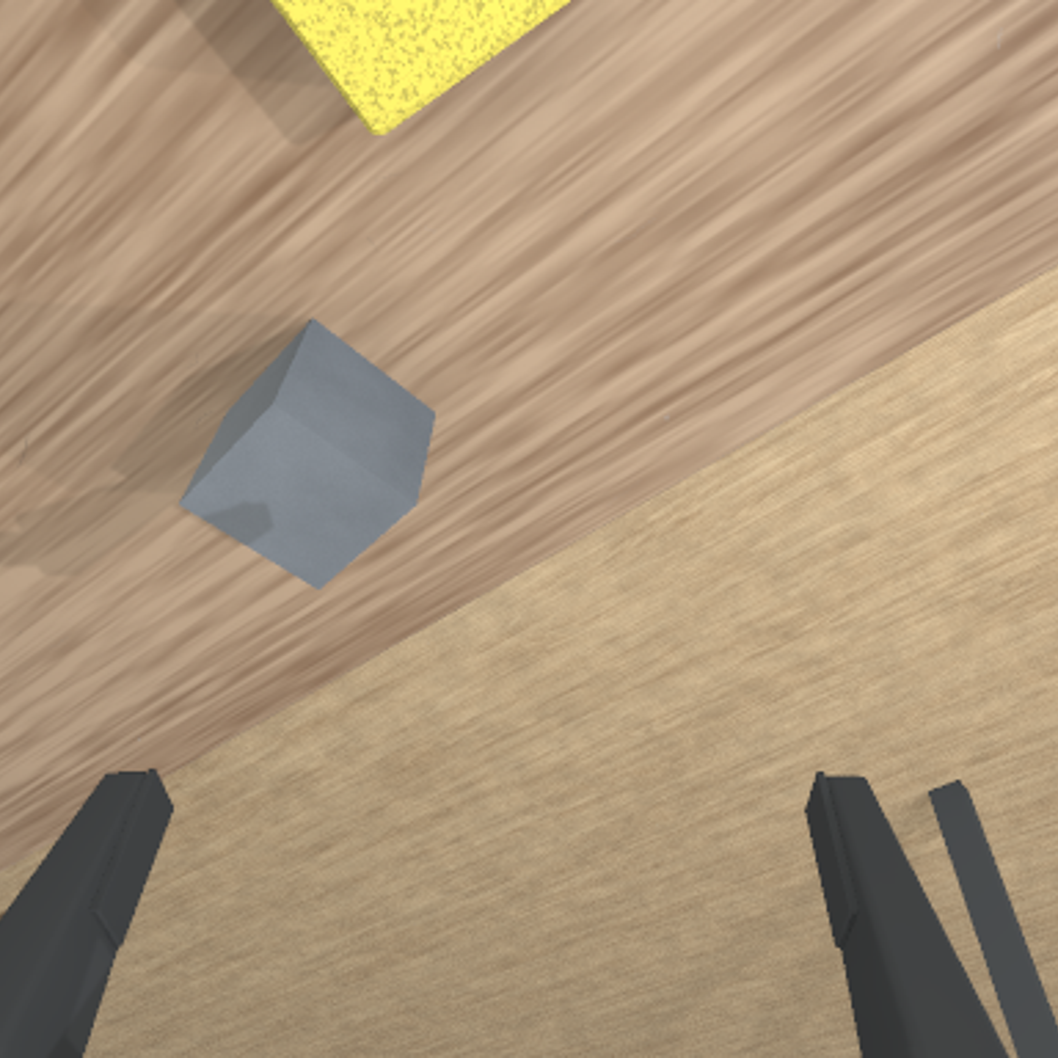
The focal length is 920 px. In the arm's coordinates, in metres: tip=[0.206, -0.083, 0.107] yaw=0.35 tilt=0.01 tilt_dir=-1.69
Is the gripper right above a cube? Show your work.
Cube: pixel (315, 458)
Where the gripper would land: (535, 232)
Offset right in the picture ≈ -0.064 m
Offset up in the picture ≈ -0.049 m
Picture right, in the arm's axes = (cos(yaw), sin(yaw)) = (cos(0.35), sin(0.35)) = (0.939, 0.343)
Picture up, in the arm's axes = (-sin(yaw), cos(yaw)) = (-0.343, 0.939)
Move = offset right * picture right + offset up * picture up = -0.064 * (0.939, 0.343) + (-0.049) * (-0.343, 0.939) = (-0.043, -0.068) m
Target = tip + move = (0.206, -0.083) + (-0.043, -0.068) = (0.163, -0.151) m
Distance to move = sqrt((-0.043)^2 + (-0.068)^2) = 0.080 m
Lined up (within 0.02 m)? 0.080 >= 0.02, so no
